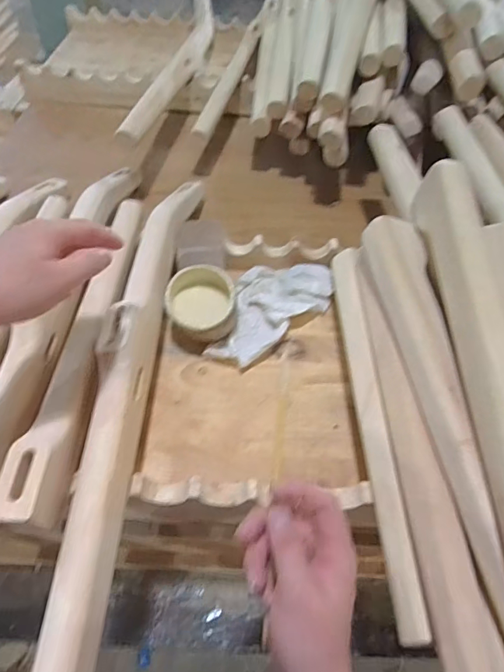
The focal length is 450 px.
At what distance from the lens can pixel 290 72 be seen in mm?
755

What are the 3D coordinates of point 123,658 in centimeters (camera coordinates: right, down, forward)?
(-32.0, 80.2, 112.1)

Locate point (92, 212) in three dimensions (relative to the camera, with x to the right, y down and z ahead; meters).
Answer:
(-0.212, -0.164, 0.598)

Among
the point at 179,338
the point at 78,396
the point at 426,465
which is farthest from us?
the point at 179,338

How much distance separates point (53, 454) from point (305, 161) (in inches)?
27.68

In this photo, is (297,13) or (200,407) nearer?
(200,407)

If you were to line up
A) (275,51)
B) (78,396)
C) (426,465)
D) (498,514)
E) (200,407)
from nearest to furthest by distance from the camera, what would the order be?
(498,514) → (426,465) → (78,396) → (200,407) → (275,51)

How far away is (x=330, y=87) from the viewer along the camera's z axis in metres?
0.630

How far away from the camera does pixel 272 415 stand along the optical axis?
490 mm

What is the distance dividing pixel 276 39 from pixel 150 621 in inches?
38.23

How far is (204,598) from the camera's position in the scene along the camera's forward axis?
0.549 m

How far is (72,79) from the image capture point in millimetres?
901

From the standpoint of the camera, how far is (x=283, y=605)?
0.913 ft

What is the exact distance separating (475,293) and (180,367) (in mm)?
316

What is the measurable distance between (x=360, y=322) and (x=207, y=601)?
1.249ft

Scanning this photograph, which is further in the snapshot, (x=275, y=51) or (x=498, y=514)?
(x=275, y=51)

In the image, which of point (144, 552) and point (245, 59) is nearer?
point (144, 552)

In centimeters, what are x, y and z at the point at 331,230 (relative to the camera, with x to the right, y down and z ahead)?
(12.8, -17.0, 72.8)

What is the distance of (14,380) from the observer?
422mm

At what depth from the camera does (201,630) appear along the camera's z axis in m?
0.527

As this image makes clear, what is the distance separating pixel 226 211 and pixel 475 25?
1.487ft

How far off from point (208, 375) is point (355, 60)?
1.674 ft

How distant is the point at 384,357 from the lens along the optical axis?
43.5cm
